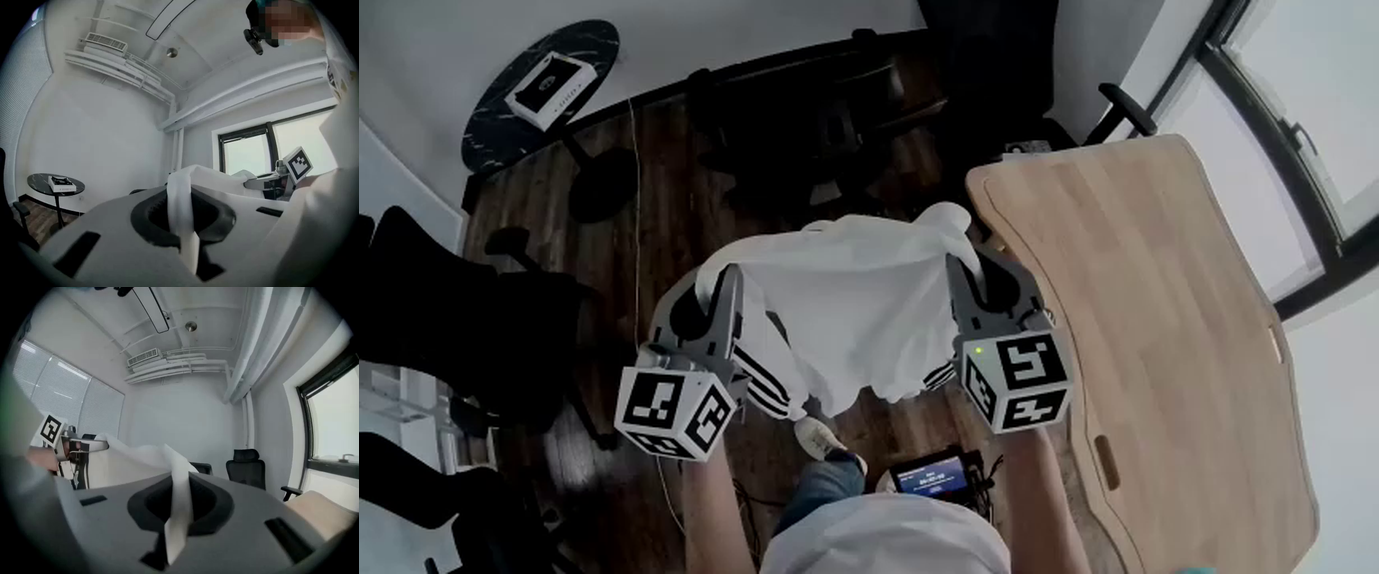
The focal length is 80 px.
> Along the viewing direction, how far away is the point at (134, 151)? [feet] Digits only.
5.4
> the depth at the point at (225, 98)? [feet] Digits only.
3.5
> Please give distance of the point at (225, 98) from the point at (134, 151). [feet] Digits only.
6.2
